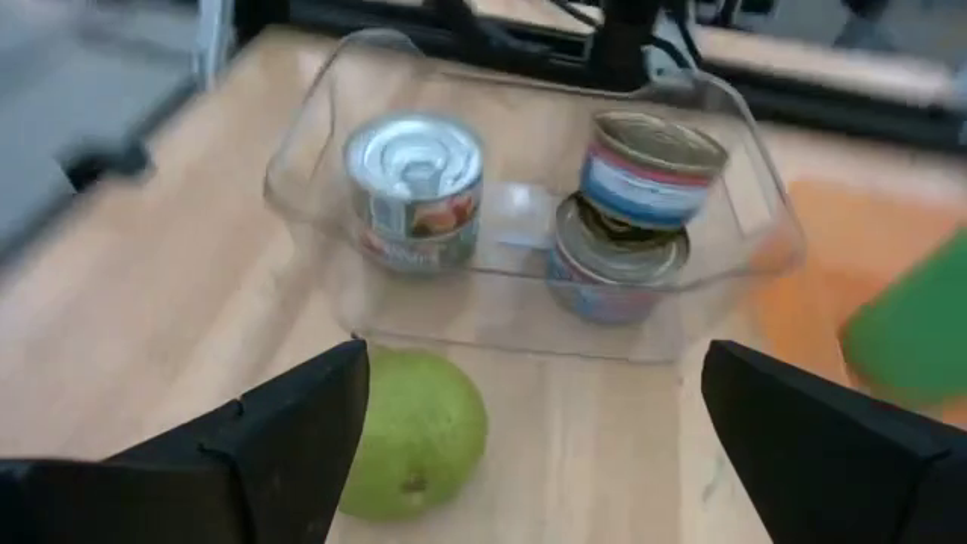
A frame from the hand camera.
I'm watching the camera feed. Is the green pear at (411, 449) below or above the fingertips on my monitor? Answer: below
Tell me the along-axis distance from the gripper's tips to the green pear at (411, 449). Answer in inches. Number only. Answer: 2.3
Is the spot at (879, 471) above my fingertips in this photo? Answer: no
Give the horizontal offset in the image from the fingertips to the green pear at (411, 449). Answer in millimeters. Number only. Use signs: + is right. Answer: -41
